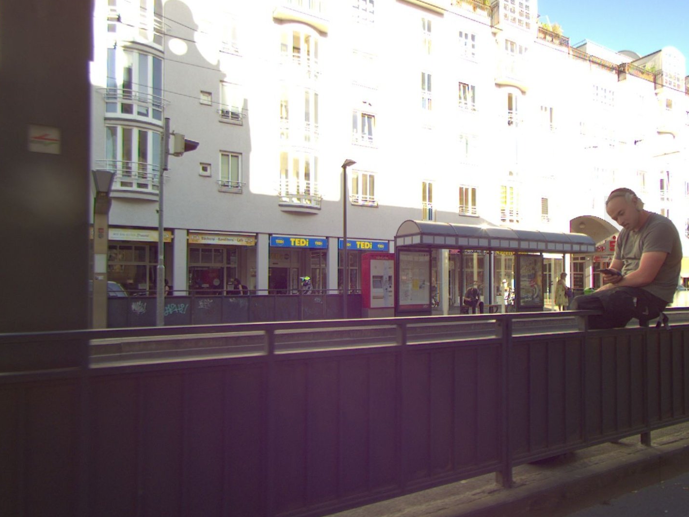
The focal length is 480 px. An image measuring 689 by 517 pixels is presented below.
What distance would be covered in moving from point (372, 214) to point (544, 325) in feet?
34.5

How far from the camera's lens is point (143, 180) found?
1801 cm

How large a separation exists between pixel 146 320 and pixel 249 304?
2463 mm

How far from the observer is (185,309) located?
38.8ft

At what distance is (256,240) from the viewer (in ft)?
66.0

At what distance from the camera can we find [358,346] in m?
10.9

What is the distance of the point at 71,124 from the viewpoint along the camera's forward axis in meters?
1.84

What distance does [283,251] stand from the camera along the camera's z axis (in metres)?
24.3

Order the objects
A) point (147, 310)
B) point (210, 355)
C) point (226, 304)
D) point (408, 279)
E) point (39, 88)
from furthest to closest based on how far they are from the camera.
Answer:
1. point (408, 279)
2. point (226, 304)
3. point (147, 310)
4. point (210, 355)
5. point (39, 88)

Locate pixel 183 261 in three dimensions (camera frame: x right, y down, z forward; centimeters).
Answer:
(-620, 12, 1876)

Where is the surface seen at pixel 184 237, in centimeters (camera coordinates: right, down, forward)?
(-707, -87, 2162)

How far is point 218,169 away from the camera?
64.8 feet

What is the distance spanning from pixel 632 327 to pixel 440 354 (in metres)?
6.31

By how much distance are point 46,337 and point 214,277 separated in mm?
16196

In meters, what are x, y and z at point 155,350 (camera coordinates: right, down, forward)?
(-3.67, 1.73, 9.45)

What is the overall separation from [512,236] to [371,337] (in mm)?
6521

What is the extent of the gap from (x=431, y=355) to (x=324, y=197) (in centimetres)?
1345

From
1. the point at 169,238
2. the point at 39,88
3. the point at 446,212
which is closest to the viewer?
the point at 39,88

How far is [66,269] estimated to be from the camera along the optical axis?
1819 millimetres

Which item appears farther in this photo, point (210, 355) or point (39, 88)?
point (210, 355)

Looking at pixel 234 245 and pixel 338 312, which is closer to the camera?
pixel 338 312

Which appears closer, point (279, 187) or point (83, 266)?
point (83, 266)

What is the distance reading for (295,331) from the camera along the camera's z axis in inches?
433
